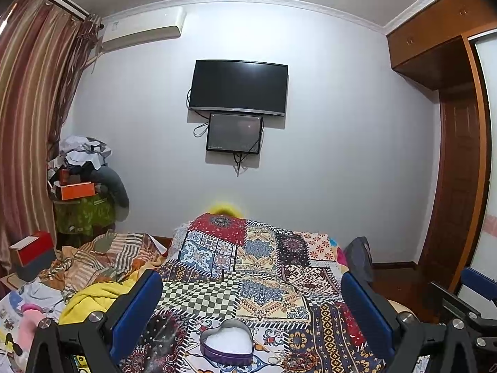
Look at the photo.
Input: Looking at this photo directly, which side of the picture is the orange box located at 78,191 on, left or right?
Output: left
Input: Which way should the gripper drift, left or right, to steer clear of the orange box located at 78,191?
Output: right
